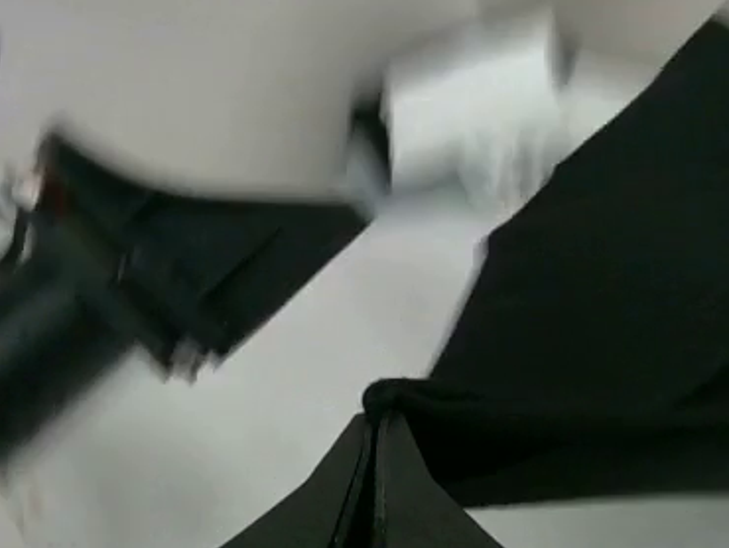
What distance separates the point at column 44, row 202 from the camera? Report lengths in cm. Digits only. 27.6
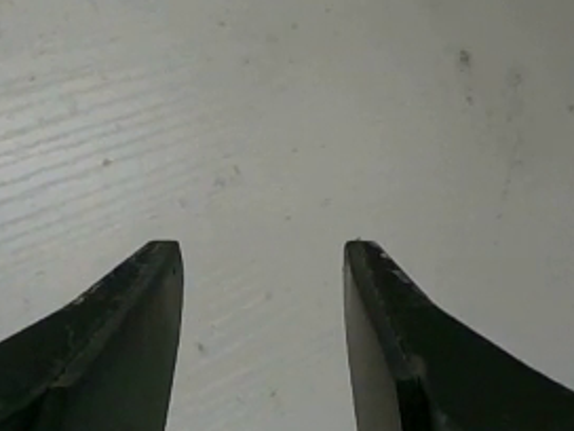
What distance separates the point at column 188, row 123 from the camera? Report lengths in cm. Digits only. 25.5
